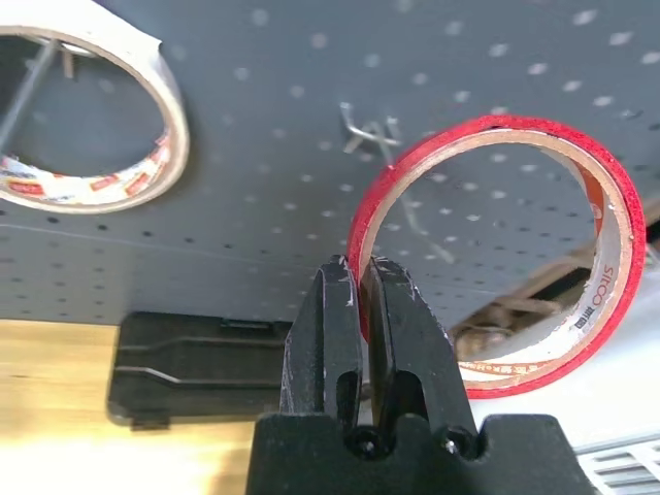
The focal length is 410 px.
Give the pixel coordinates of a small metal hook.

372,135

